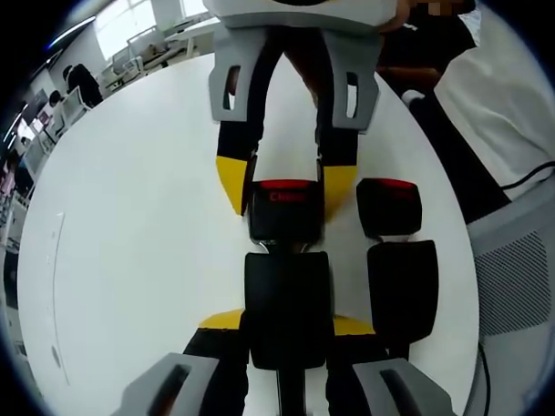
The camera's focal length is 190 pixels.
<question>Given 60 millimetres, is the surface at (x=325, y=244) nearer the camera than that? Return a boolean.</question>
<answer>False</answer>
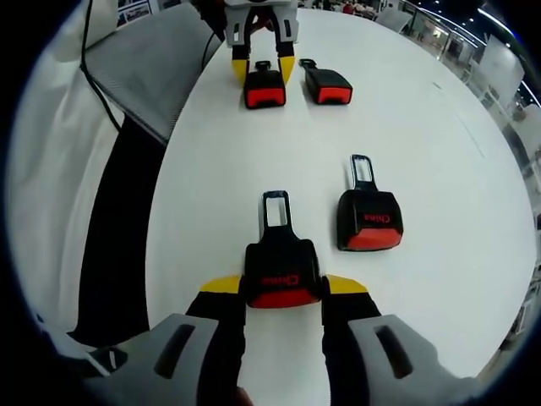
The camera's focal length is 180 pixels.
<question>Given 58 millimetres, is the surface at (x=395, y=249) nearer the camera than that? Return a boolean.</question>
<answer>False</answer>
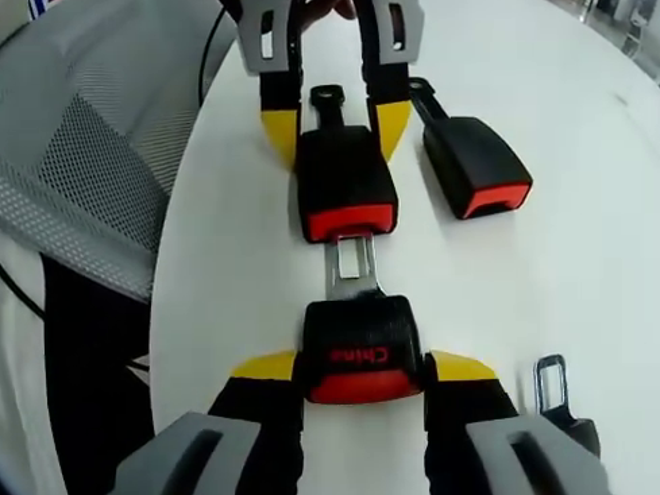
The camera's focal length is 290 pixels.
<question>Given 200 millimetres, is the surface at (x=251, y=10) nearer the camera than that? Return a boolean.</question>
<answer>True</answer>
